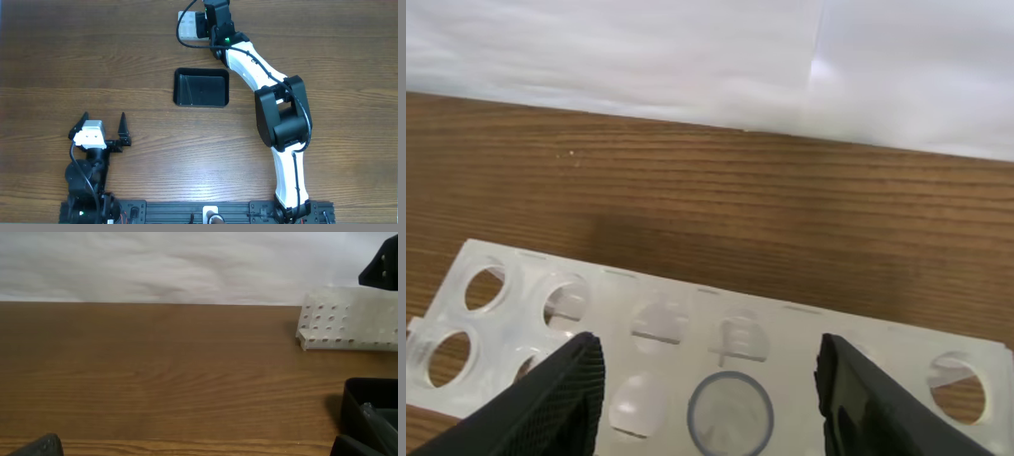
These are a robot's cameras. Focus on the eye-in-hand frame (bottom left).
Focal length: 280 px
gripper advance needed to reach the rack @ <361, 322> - 36.3 centimetres
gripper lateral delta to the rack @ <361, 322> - 24.9 centimetres right
